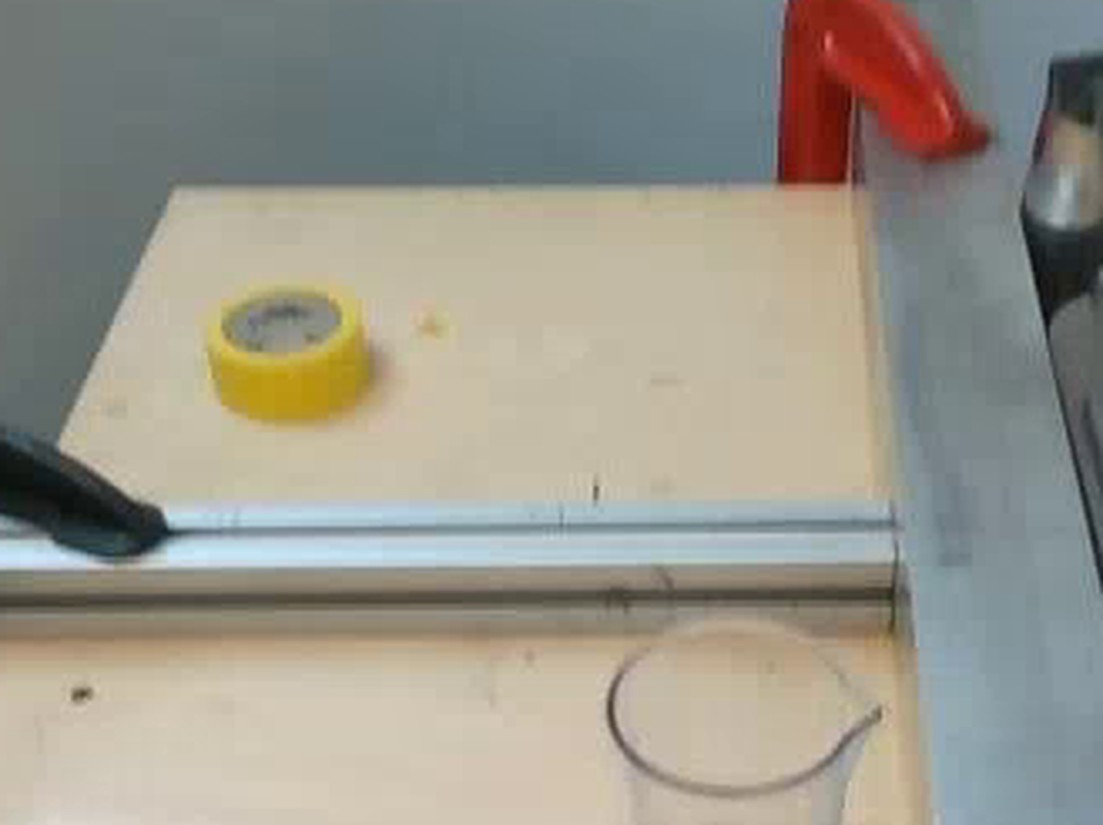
For someone facing the camera, would it be right to tell them the yellow tape roll is on their right compared to the red clamp?
[A] yes
[B] no
[A]

If the image were flipped top-to-bottom, would the yellow tape roll lie to the right or left of the red clamp?
[A] right
[B] left
[B]

Rejecting the object shown higher in the frame, which of the red clamp or the yellow tape roll would be chosen?
[A] the red clamp
[B] the yellow tape roll
[B]

